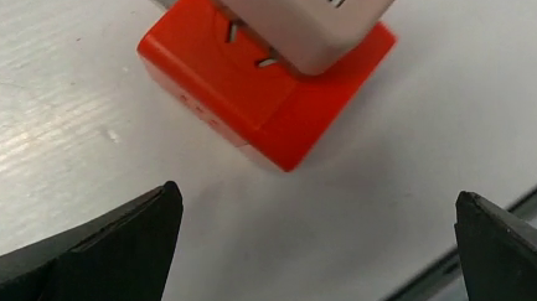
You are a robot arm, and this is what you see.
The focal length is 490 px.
Q1. In which horizontal direction in the image should the gripper be moved to increase its clearance from the orange-red plastic block located at (273, 112)?
A1. right

Q2. would the gripper's fingertips end up beyond the orange-red plastic block located at (273, 112) after going 0.008 m forward? Return a boolean.
A2. false

